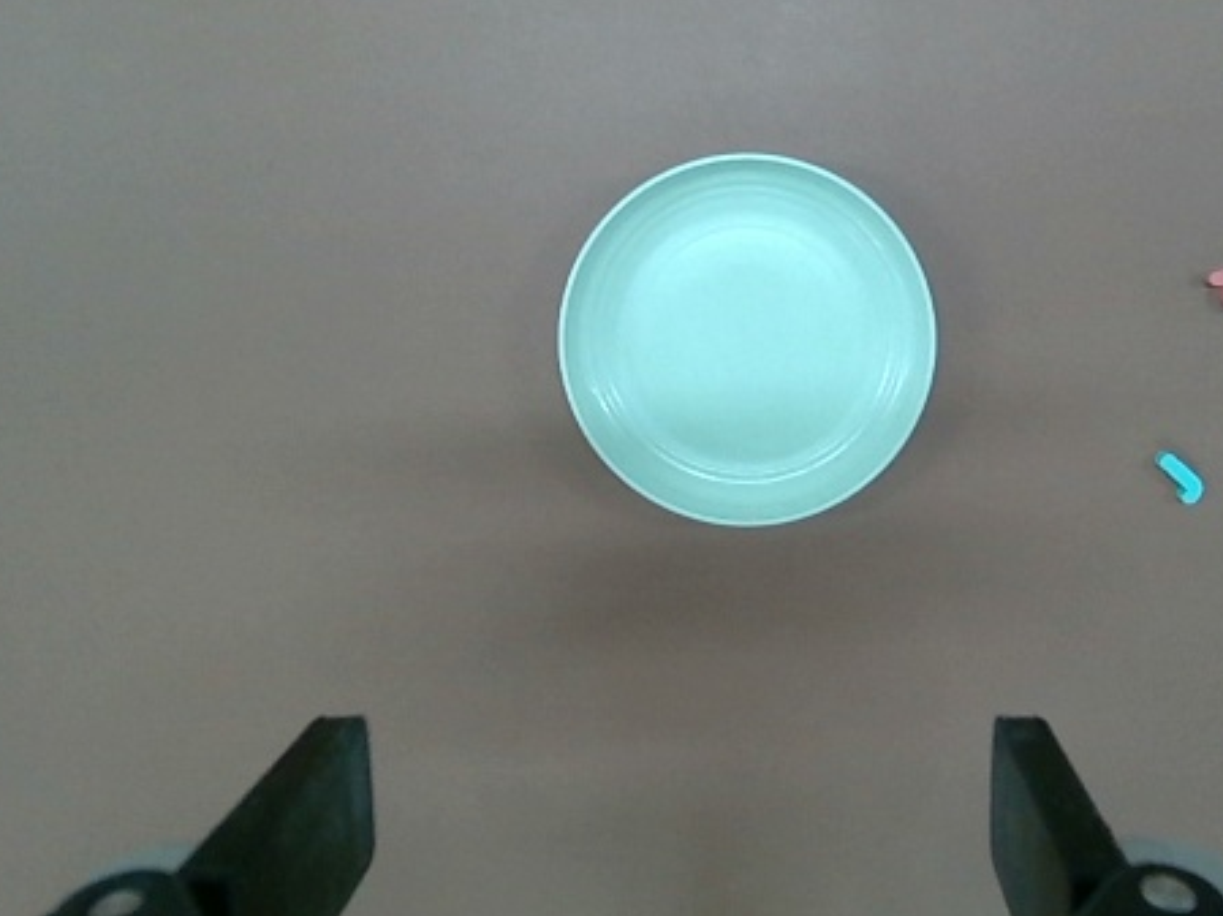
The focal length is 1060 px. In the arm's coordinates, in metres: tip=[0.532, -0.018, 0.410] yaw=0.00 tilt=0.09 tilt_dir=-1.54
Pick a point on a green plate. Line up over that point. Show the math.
Green plate: at (746, 308)
Where the gripper would land: (729, 318)
Error right in the image ≈ 0.009 m
Error up in the image ≈ 0.006 m
Image right, in the arm's axes = (cos(yaw), sin(yaw)) = (cos(0.00), sin(0.00)) = (1.000, 0.000)
Image up, in the arm's axes = (-sin(yaw), cos(yaw)) = (0.000, 1.000)
Move = error right × image right + error up × image up = 0.009 × (1.000, 0.000) + 0.006 × (0.000, 1.000) = (0.009, 0.006) m
Target = tip + move = (0.532, -0.018) + (0.009, 0.006) = (0.541, -0.012) m
Length of the move = √(0.009² + 0.006²) = 0.011 m
Lined up before the move (within 0.02 m)? 0.011 < 0.02, so yes
